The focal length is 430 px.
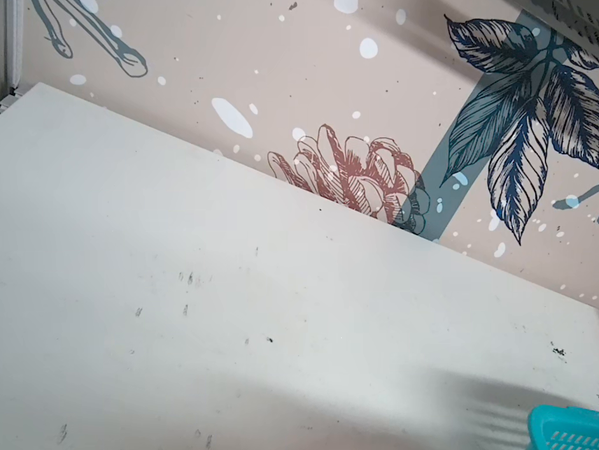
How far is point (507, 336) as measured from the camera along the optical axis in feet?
1.913

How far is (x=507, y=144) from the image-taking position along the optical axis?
60.1 centimetres

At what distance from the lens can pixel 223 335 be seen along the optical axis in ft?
1.356

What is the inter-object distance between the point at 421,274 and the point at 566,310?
0.312 metres

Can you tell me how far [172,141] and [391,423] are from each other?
1.380ft

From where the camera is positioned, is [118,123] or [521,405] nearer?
[521,405]

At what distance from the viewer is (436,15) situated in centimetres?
51.3

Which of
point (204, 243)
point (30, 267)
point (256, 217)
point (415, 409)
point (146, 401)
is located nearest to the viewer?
point (146, 401)

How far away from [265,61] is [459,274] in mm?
402

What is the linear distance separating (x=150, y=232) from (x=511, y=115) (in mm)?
487

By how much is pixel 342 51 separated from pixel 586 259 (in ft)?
1.805

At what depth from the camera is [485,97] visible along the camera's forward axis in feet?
1.851

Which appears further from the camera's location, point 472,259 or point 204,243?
point 472,259

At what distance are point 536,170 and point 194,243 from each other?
0.505 meters

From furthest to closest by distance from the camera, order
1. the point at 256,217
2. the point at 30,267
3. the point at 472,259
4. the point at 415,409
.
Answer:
the point at 472,259, the point at 256,217, the point at 415,409, the point at 30,267

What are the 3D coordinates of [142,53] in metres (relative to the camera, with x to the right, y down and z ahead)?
(-0.187, -0.195, 0.558)

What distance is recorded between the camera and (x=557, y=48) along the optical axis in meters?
0.522

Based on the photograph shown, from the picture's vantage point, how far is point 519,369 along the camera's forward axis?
54.4 cm

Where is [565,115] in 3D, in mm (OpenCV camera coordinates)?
(378, -144, 572)

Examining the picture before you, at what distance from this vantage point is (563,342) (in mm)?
629

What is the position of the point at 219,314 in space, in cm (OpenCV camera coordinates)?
(-7.5, 8.2, 42.9)

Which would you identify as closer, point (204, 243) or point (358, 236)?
point (204, 243)

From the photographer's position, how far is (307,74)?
0.562m
